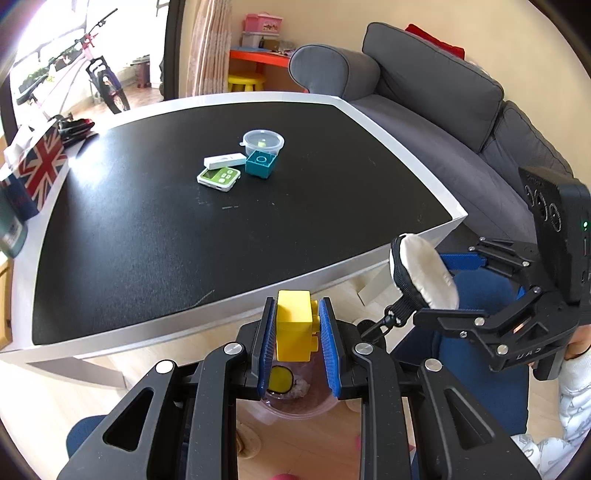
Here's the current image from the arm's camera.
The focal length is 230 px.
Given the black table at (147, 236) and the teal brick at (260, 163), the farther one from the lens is the teal brick.
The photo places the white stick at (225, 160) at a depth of 10 in.
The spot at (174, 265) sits 7 in from the camera.
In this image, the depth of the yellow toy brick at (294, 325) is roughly 4 in.
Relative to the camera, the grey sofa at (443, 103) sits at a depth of 30 in.
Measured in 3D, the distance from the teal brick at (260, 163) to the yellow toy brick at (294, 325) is 9 in.
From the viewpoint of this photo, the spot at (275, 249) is 9 in away.
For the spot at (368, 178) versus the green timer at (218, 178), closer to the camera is the green timer at (218, 178).
